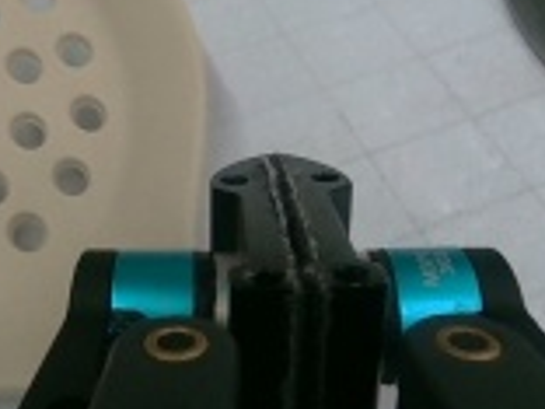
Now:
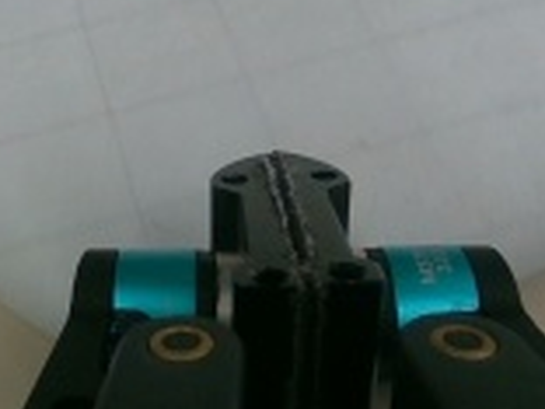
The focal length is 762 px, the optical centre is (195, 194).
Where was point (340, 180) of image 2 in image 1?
on the gripper
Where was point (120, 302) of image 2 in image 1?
on the gripper
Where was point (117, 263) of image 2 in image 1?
on the gripper
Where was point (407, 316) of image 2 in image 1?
on the gripper
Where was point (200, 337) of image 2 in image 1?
on the gripper
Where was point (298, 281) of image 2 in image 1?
on the gripper
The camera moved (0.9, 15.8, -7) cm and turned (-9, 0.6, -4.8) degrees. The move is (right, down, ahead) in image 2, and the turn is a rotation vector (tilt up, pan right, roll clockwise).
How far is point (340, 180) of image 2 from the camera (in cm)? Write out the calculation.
Match in image 1: it moves with the camera, so can't triangulate
Depth by eye ≈ 8.8 cm
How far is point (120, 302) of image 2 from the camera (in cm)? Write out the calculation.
Match in image 1: it moves with the camera, so can't triangulate
Depth by eye ≈ 7.5 cm
